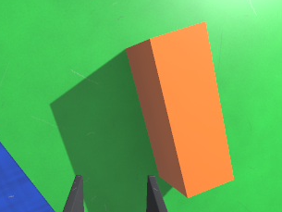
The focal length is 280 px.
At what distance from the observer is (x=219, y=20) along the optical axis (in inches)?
7.56

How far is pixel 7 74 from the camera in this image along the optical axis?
0.495 ft

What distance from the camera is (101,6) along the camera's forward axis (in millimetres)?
166

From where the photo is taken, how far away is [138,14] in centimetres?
17.4

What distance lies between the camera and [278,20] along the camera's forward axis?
207mm

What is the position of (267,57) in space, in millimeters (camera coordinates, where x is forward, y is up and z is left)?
(206, 30, -82)

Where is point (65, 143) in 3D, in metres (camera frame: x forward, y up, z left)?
(0.164, -0.022, 0.046)

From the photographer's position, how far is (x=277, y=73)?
211 mm

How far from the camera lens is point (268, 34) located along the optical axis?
0.205 meters

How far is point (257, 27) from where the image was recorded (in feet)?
0.662
